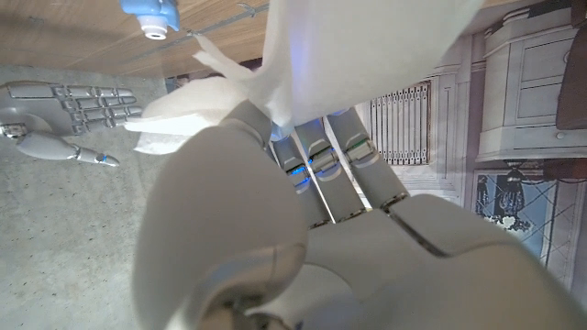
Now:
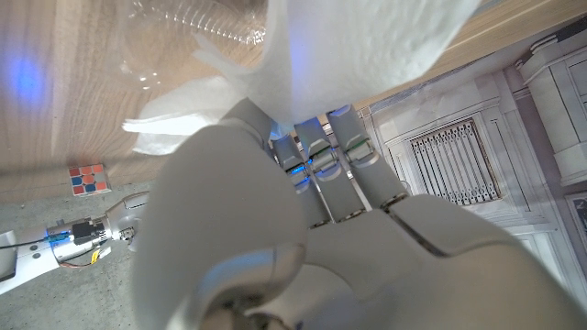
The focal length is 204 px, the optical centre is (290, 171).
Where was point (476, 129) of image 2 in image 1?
[430, 94]
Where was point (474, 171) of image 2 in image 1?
[415, 135]
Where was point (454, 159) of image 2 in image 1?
[403, 119]
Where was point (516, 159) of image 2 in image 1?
[452, 130]
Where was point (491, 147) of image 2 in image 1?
[436, 114]
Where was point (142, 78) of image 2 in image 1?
out of view
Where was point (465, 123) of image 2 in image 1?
[423, 85]
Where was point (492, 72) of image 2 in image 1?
[463, 35]
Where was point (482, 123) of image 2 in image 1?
[437, 88]
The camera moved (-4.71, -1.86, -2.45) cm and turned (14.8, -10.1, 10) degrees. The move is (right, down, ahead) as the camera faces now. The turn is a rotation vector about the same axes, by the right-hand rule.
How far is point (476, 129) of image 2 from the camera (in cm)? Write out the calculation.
Match in image 1: (430, 94)
Lens distortion: small, but non-square pixels can throw off triangulation
Estimated depth ≈ 47.4 cm
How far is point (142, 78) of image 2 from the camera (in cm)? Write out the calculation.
Match in image 1: out of view, so can't triangulate
Estimated depth ≈ 20.6 cm
